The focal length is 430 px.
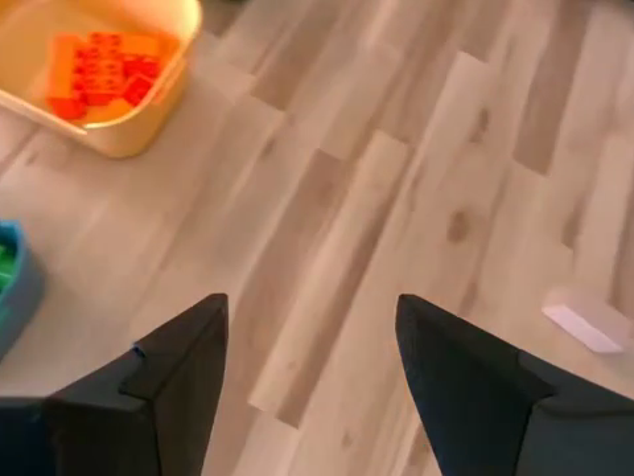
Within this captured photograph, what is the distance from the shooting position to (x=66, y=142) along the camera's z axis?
0.355m

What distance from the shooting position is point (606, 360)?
0.406 m

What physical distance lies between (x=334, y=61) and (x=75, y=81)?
247 mm

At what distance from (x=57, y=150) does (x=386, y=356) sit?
1.089 ft

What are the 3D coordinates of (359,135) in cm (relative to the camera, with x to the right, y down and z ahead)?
(4.1, -10.0, 42.3)

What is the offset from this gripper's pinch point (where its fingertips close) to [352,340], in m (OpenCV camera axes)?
(0.028, 0.065, 0.249)

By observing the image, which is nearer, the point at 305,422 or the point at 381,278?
the point at 305,422

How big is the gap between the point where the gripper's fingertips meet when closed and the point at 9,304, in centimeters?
25.0

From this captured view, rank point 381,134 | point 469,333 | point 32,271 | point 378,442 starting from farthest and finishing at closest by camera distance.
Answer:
point 381,134 > point 378,442 > point 32,271 > point 469,333

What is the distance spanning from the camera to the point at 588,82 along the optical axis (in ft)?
1.674

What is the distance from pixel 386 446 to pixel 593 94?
0.446m

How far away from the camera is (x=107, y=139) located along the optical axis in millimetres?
314

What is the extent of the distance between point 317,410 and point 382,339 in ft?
0.261

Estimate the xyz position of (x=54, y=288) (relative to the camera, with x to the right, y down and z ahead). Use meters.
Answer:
(-0.206, 0.040, 0.318)

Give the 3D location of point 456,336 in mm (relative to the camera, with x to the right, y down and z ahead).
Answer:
(26, 19, 84)

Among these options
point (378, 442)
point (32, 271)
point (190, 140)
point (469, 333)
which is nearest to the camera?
point (469, 333)

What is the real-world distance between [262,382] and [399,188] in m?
0.217

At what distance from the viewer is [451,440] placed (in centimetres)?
8.3

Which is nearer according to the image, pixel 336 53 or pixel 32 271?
pixel 32 271

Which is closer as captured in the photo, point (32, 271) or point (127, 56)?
point (32, 271)

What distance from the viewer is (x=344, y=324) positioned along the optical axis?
0.362m

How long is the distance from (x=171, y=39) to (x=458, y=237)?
320 millimetres

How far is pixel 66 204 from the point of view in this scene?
0.340m

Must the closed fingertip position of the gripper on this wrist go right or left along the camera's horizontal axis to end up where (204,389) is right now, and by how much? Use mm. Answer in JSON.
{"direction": "left", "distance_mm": 23}

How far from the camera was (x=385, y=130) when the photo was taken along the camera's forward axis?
43.1 cm

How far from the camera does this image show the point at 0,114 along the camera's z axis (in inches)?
13.76

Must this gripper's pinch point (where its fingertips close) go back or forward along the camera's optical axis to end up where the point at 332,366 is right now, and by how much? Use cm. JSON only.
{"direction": "forward", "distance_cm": 23.9}
